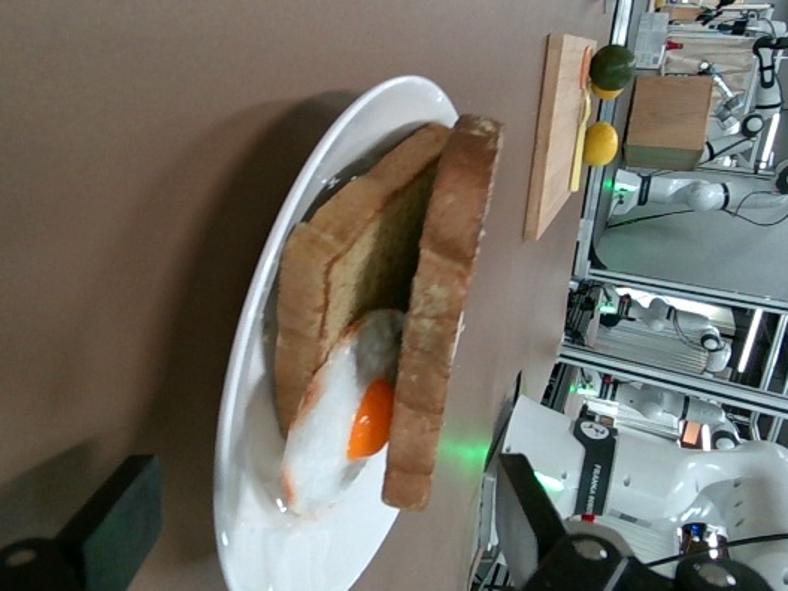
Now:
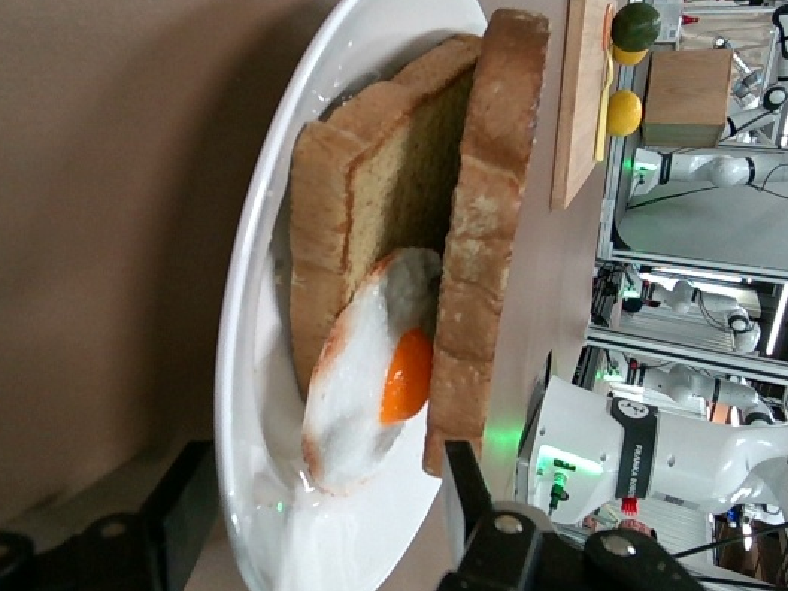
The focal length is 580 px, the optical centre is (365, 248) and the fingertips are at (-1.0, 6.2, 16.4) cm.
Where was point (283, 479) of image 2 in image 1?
[262, 506]
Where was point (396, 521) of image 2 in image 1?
[358, 540]
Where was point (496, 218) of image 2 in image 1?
[446, 303]
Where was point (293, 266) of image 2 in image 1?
[279, 331]
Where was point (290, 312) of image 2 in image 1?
[275, 366]
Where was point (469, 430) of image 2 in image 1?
[420, 469]
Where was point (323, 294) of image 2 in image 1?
[303, 355]
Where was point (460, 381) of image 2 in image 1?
[414, 429]
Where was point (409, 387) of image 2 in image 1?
[373, 429]
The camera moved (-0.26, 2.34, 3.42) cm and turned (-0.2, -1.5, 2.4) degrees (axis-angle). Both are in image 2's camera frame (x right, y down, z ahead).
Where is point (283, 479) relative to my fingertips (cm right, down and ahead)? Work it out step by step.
Same point in image 1: (262, 506)
Lens distortion: small
Corrected for the turn = (262, 506) rotated by (0.2, 1.5, -2.4) degrees = (289, 506)
Shift in y = 506 - 479 = 27 px
Pixels from centre = 506 - 248 = 258 px
Depth = (focal length * move down - pixels from centre * move ahead) / shift = (580 * 2.34 - 258 * 3.42) / 27 = (1357.2 - 882.36) / 27 = 474.84 / 27 = 17.6 cm
Right of the camera = (x - centre x) * depth / focal length = (283 - 365) * 17.6 / 580 = -2.5 cm
Down from the camera = (y - centre y) * depth / focal length = (479 - 248) * 17.6 / 580 = 7.0 cm
Offset = (right, down, depth) - fingertips = (-2.5, 7.0, 17.6) - (-1.0, 6.2, 16.4) = (-1.5, 0.8, 1.2) cm
Between the fingers? maybe
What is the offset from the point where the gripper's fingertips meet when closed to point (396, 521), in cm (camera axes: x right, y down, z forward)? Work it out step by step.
Same point in image 1: (358, 540)
Lens distortion: small
Corrected for the turn = (358, 540) rotated by (0.2, 1.5, -2.4) degrees = (385, 537)
Shift in y = 537 - 521 = 16 px
Pixels from centre = 537 - 248 = 289 px
Depth = (focal length * move down - pixels from centre * move ahead) / shift = (580 * 2.34 - 289 * 3.42) / 16 = (1357.2 - 988.38) / 16 = 368.82 / 16 = 23.1 cm
Right of the camera = (x - centre x) * depth / focal length = (396 - 365) * 23.1 / 580 = 1.2 cm
Down from the camera = (y - centre y) * depth / focal length = (521 - 248) * 23.1 / 580 = 10.9 cm
Offset = (right, down, depth) - fingertips = (1.2, 10.9, 23.1) - (-1.0, 6.2, 16.4) = (2.2, 4.7, 6.7) cm
Between the fingers? no
